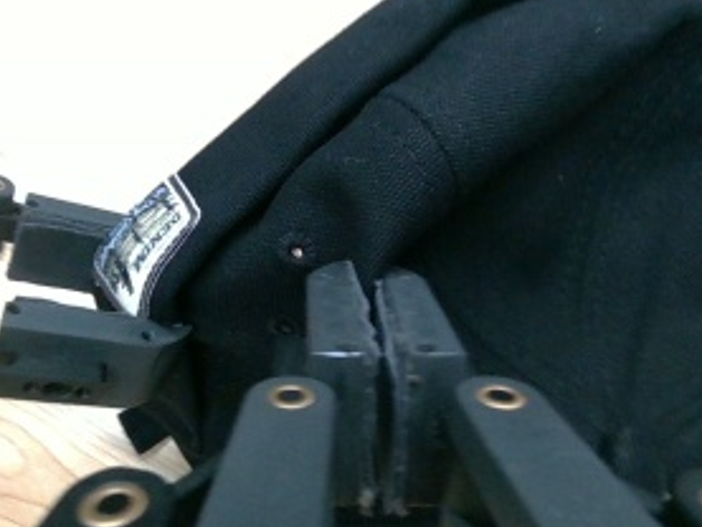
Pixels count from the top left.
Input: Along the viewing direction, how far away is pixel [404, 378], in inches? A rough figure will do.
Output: 3in
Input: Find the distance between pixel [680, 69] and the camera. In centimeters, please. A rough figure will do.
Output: 11cm
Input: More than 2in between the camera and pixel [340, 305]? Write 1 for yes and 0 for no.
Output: 1
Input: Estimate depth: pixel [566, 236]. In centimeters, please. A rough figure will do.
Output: 12cm
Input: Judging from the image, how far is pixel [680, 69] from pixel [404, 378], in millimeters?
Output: 83mm
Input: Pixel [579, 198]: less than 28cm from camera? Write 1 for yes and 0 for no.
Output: 1
